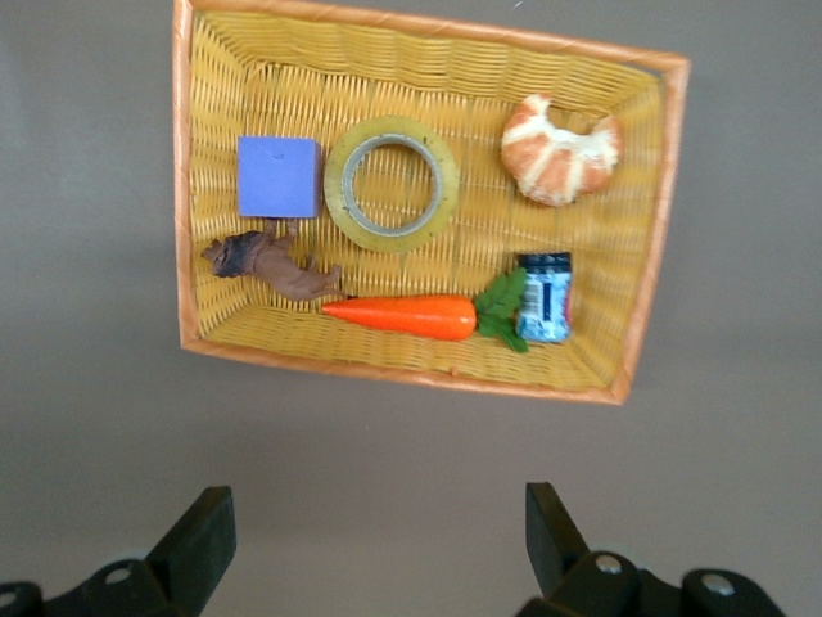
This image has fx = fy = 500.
**Suppose the purple cube at [278, 167] and the carrot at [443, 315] swapped spots. In the image, which side of the carrot would the purple cube at [278, 167] then be on: right or left?**
right

**If the camera were level and pointing due north, would the purple cube at [278, 167] be toward the east or west?**
west

